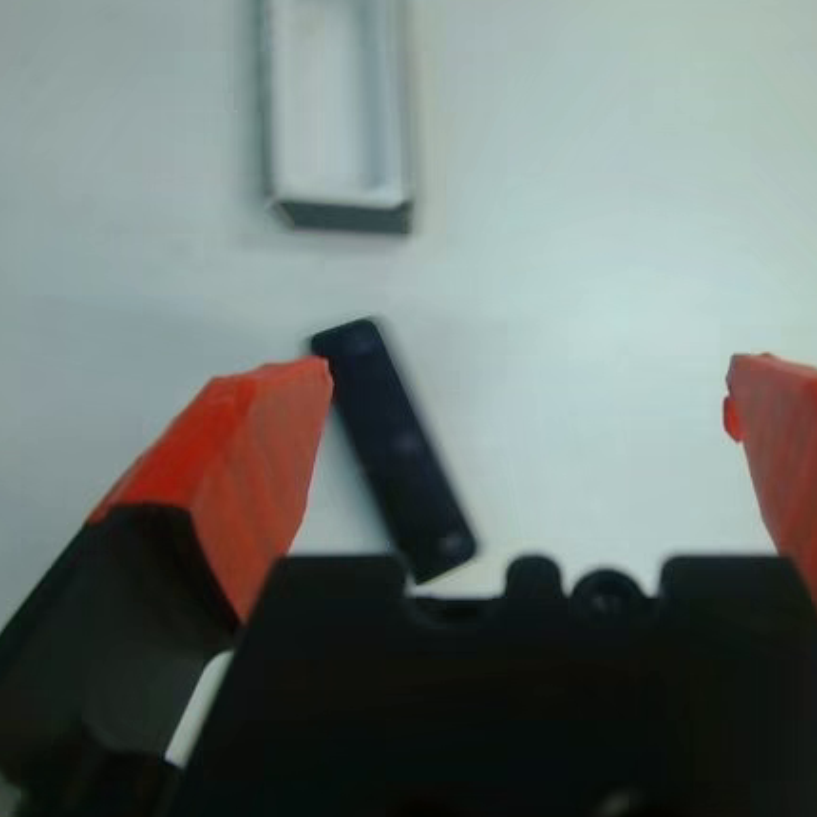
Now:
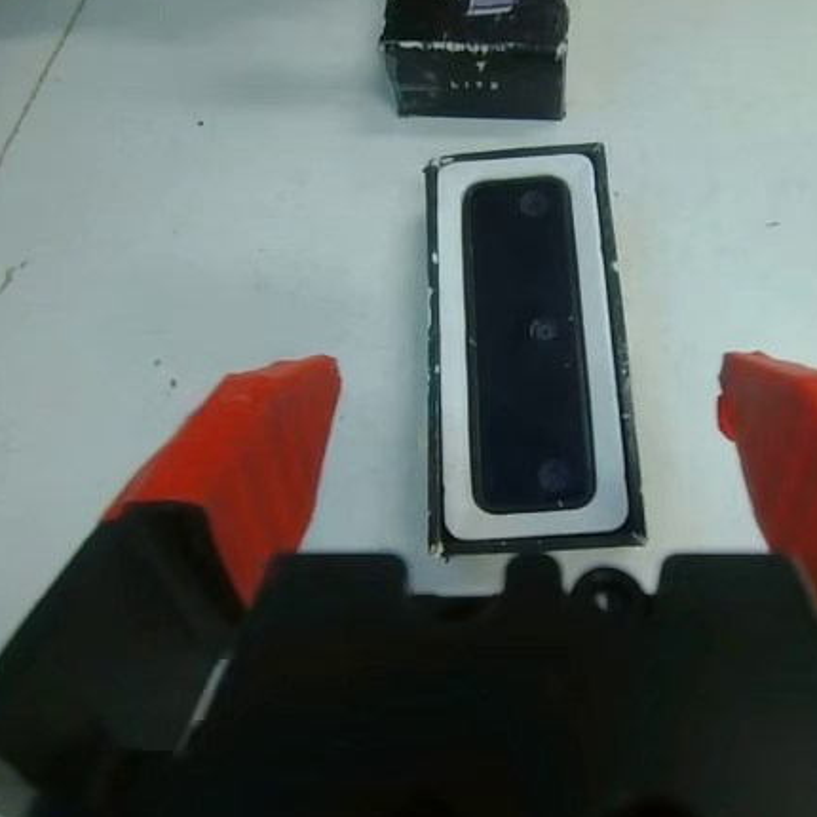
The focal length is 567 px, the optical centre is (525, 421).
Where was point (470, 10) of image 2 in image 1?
out of view
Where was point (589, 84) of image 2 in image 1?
out of view
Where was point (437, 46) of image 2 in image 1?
out of view
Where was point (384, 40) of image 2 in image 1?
out of view
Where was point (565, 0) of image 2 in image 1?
out of view
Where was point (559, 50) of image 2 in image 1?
out of view
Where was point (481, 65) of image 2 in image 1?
out of view
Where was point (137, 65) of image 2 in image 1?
out of view
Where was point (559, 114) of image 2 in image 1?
out of view
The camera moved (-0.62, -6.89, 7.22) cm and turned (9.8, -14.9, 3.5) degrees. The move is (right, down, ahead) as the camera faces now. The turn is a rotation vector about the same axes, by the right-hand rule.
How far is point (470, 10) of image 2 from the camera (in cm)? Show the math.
In image 1: out of view, so can't triangulate
Depth ~ 16.0 cm
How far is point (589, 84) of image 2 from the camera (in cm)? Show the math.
In image 1: out of view, so can't triangulate
Depth ~ 18.2 cm
